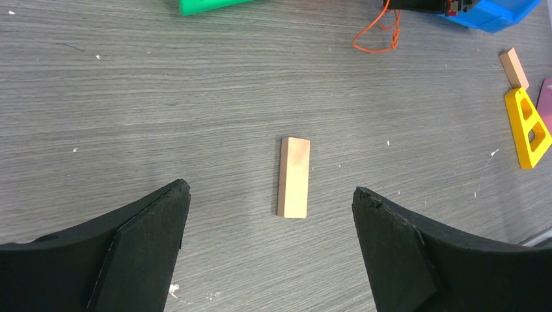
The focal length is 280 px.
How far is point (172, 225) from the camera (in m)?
0.126
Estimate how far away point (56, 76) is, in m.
0.200
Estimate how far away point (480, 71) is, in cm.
44.4
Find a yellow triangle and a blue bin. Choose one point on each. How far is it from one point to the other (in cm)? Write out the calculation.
Yellow triangle: pixel (526, 121), depth: about 46.4 cm
Blue bin: pixel (495, 14), depth: about 37.5 cm
Gap across the image: about 18.1 cm
Depth gap = 46.4 - 37.5 = 8.9 cm
Distance = sqrt(gap across the image^2 + depth gap^2) = sqrt(18.1^2 + 8.9^2) = 20.2 cm
